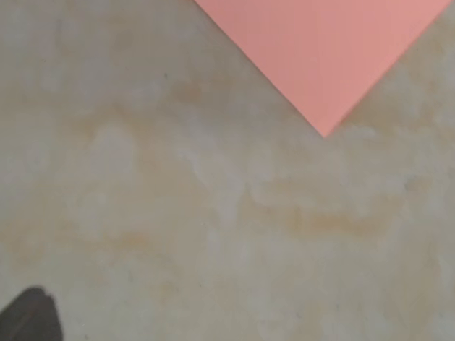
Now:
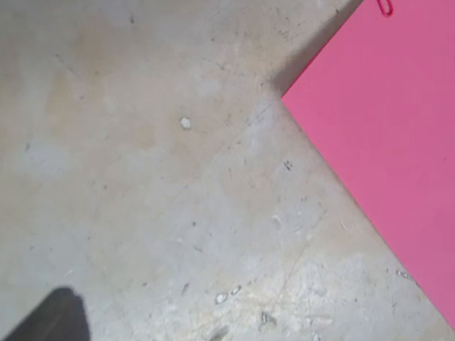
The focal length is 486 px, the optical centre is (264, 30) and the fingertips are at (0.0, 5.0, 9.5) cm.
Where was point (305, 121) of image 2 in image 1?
out of view
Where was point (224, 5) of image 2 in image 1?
out of view
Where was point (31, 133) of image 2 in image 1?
[443, 308]
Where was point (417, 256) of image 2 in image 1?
out of view
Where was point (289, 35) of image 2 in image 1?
out of view
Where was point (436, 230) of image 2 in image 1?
out of view
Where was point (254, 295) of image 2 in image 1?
out of view
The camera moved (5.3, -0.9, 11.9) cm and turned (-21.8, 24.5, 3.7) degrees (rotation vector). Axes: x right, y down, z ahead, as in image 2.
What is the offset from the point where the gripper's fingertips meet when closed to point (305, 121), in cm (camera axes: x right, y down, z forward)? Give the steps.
Same point in image 1: out of view, so can't triangulate
Depth by eye ≈ 19.1 cm
Right of the camera ≈ 1.6 cm
Down from the camera ≈ 3.3 cm
From the fingertips = (right, down, depth) - fingertips = (1.6, 3.3, 19.1) - (0.0, 5.0, 9.5) = (1.6, -1.7, 9.6) cm
Between the fingers? no
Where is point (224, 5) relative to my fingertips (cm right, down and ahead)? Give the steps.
Same point in image 1: out of view, so can't triangulate
Depth by eye ≈ 17.7 cm
Right of the camera = (x - centre x) × depth / focal length = (224 - 264) × 17.7 / 486 = -1.5 cm
Down from the camera = (y - centre y) × depth / focal length = (5 - 30) × 17.7 / 486 = -0.9 cm
From the fingertips = (right, down, depth) - fingertips = (-1.5, -0.9, 17.7) - (0.0, 5.0, 9.5) = (-1.5, -5.9, 8.2) cm
Between the fingers? no
